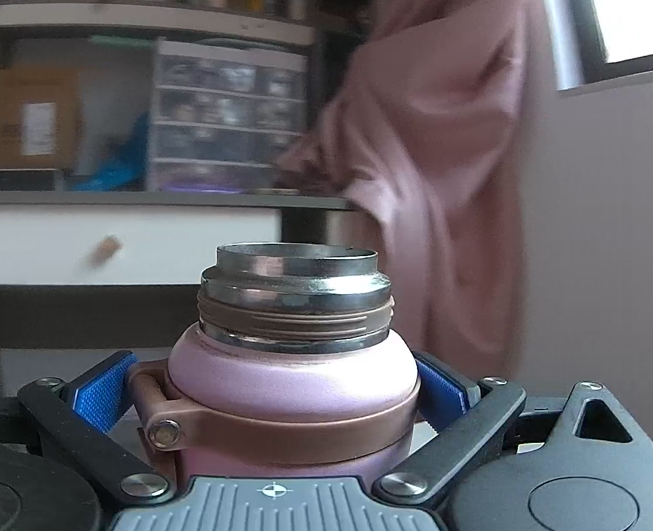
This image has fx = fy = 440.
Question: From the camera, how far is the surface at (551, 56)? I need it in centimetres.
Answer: 81.0

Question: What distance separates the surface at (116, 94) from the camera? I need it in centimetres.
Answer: 116.7

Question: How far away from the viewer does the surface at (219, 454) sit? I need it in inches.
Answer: 3.8

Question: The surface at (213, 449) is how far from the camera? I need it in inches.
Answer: 3.8

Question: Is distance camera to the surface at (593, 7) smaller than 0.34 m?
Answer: no

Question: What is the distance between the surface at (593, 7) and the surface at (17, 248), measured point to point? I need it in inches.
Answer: 50.2

